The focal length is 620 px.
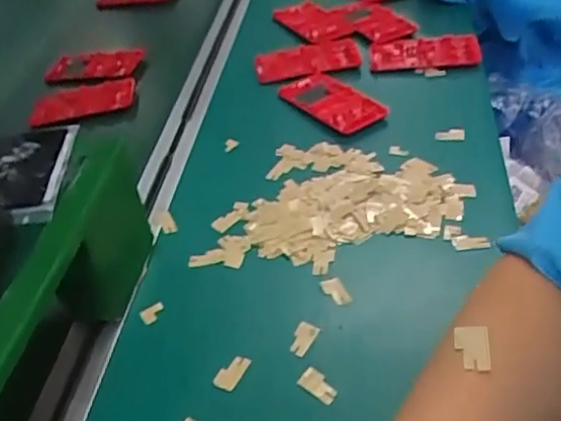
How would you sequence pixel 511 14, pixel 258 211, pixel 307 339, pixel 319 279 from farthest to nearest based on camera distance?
1. pixel 511 14
2. pixel 258 211
3. pixel 319 279
4. pixel 307 339

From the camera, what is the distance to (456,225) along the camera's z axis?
0.52 m

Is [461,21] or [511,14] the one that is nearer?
[511,14]

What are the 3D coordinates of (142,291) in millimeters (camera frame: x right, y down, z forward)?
(-113, 66, 505)

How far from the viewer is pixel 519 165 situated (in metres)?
0.91

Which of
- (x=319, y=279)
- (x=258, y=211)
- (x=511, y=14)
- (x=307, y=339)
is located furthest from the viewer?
(x=511, y=14)

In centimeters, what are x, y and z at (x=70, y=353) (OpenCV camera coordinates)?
(-16.3, 11.1, 47.8)

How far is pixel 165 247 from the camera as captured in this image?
1.763ft

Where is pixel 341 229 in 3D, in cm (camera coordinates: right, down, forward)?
(5.1, 1.6, 52.9)

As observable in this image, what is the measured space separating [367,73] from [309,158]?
0.592 feet

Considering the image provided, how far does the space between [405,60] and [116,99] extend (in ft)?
1.11

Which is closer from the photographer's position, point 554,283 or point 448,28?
point 554,283

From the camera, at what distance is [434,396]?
0.28 metres

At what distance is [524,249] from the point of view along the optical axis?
0.33 metres

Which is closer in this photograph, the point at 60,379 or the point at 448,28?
the point at 60,379

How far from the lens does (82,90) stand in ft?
2.46

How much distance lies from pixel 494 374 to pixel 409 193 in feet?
0.94

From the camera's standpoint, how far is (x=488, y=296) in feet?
1.05

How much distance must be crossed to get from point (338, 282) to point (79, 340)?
206mm

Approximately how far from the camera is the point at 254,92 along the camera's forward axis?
71.6cm

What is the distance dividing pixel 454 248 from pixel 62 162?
31.1 centimetres

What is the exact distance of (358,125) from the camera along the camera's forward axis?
2.099 ft

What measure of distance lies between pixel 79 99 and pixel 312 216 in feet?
1.18
